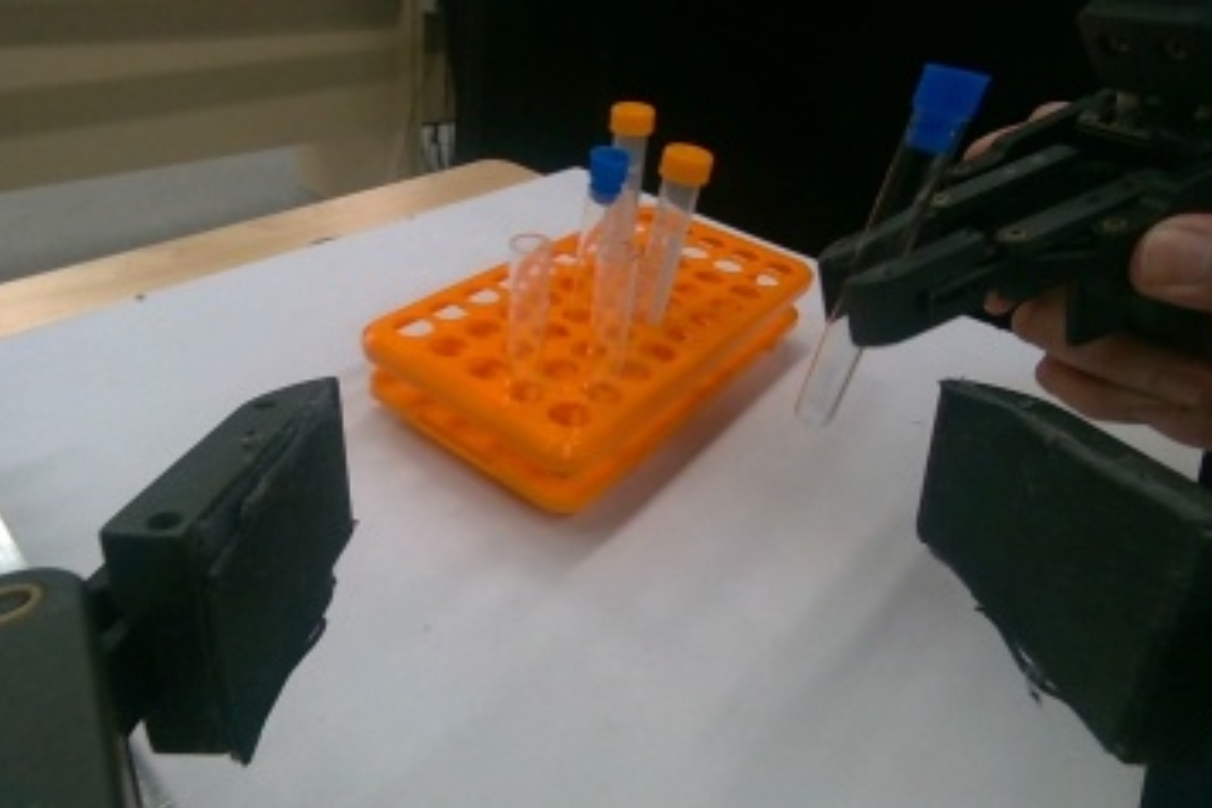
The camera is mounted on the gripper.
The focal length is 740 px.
In reality, the blue cap seen at (x=952, y=89) is 16mm wide.
A straight line from the blue cap seen at (x=952, y=89) to the orange rack seen at (x=558, y=432) would be 167mm long.
